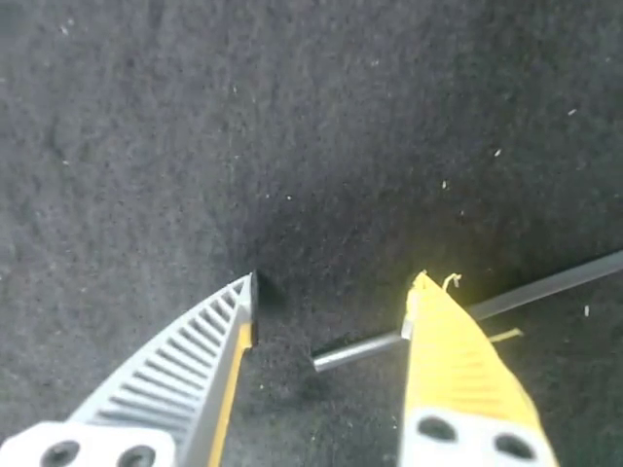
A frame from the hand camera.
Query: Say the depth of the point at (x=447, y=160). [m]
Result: 0.117 m
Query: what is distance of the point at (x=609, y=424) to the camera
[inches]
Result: 5.6 in
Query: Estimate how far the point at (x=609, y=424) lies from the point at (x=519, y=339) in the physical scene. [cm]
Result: 4.6 cm
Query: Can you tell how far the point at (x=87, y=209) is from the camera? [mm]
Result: 122 mm
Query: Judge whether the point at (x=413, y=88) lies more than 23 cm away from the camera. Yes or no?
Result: no
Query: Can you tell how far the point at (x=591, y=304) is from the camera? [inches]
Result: 5.1 in
